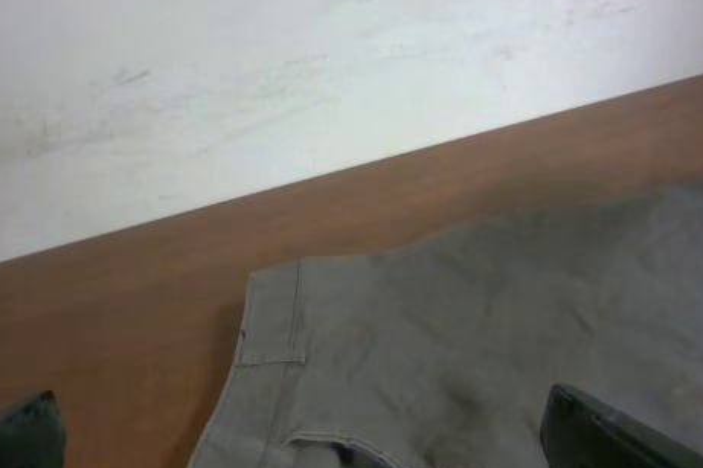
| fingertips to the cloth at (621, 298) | 34.1 centimetres |
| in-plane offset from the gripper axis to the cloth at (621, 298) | right by 22.5 centimetres and down by 12.0 centimetres |
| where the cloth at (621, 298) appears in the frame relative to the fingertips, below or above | above |
